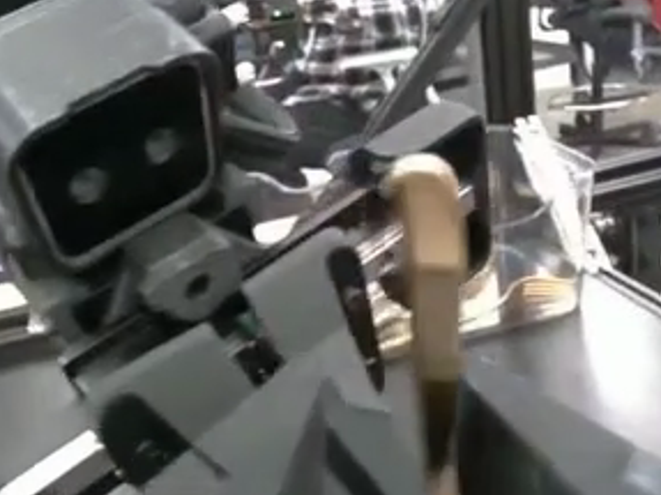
Question: What depth does the camera see the spot at pixel column 523, row 392 at?
Answer: around 9.0 centimetres

Question: Would you say the spot at pixel column 58, row 127 lies more than 6.3 centimetres from where the camera is?
Answer: yes

Question: which is deeper the spot at pixel column 130, row 298 or the spot at pixel column 521, row 300
Answer: the spot at pixel column 521, row 300

Question: Which is the closer of the two, the spot at pixel column 289, row 454 or the spot at pixel column 81, row 72?
Answer: the spot at pixel column 289, row 454

Question: What's the depth of the spot at pixel column 21, row 132 in this frame?
Answer: around 13.8 centimetres

Question: I want to know how far the spot at pixel column 523, row 392 is from the spot at pixel column 58, row 127.
Answer: around 9.9 centimetres

Question: Say how far the spot at pixel column 130, row 298 is from the spot at pixel column 81, row 72.
Answer: around 5.0 centimetres

